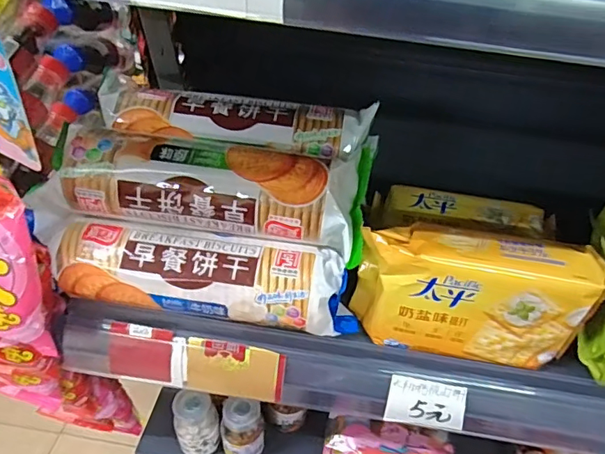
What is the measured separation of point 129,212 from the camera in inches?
12.61

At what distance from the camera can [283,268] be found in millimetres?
319

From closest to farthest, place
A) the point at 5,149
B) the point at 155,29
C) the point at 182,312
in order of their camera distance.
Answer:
the point at 5,149
the point at 182,312
the point at 155,29

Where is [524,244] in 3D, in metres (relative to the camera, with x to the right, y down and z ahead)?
(0.136, 0.010, 0.296)

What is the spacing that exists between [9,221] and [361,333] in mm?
231

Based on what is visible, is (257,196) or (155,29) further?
(155,29)

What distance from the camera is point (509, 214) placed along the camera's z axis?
15.08 inches

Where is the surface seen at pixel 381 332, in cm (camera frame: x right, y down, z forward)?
(5.4, 7.2, 33.5)

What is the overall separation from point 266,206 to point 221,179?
3.2 cm

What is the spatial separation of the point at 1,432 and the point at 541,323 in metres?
1.298

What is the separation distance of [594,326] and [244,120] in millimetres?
276

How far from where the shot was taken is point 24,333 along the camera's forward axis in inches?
12.45

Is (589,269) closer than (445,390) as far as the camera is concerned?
Yes

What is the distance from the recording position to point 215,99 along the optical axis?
36.5cm

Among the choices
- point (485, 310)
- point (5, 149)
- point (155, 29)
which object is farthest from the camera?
point (155, 29)

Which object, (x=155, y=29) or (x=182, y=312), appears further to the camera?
(x=155, y=29)

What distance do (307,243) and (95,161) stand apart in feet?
0.458

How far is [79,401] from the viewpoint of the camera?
1.420ft

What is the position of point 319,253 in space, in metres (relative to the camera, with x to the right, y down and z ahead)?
(0.012, 0.018, 0.325)

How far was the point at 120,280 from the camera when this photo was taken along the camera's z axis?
323 mm

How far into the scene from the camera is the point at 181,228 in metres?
0.332

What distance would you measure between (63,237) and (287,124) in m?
0.165

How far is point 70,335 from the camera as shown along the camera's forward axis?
385 millimetres
